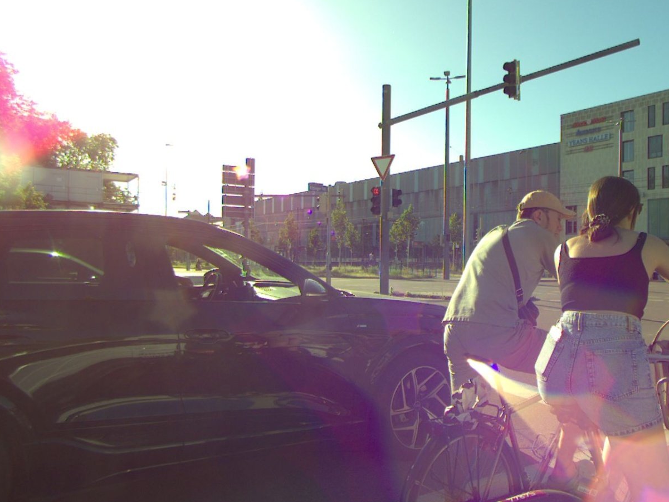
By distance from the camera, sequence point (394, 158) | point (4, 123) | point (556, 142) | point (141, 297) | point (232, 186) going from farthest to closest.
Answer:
point (556, 142) → point (4, 123) → point (232, 186) → point (394, 158) → point (141, 297)

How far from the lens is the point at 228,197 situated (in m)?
33.2

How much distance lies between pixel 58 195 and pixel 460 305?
4780 cm

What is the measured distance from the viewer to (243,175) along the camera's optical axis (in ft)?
109

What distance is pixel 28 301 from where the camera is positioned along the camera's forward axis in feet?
9.42

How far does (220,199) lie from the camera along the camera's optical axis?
3293cm

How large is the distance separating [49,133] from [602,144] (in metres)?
65.9

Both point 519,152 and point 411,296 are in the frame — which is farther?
point 519,152

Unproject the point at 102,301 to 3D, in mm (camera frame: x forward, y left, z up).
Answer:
(2996, 1241, -258)

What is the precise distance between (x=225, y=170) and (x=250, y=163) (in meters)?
1.66

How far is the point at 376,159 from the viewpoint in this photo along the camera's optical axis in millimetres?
16319

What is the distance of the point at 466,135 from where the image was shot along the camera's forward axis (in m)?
19.8

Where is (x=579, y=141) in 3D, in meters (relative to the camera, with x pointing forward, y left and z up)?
(70.15, -32.01, 13.69)

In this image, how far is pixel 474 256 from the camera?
2589 mm

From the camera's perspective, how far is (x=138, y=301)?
3.12 meters

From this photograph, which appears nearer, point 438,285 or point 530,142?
point 438,285

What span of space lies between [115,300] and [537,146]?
8017cm

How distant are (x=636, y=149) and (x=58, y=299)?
72802 millimetres

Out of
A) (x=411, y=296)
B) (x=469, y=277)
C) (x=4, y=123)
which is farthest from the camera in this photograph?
(x=4, y=123)

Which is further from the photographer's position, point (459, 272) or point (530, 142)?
point (530, 142)

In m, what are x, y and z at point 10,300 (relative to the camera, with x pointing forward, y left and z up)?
(2.75, 1.58, -0.23)

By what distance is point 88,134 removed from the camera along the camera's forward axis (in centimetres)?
6670

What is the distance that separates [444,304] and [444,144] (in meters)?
39.4
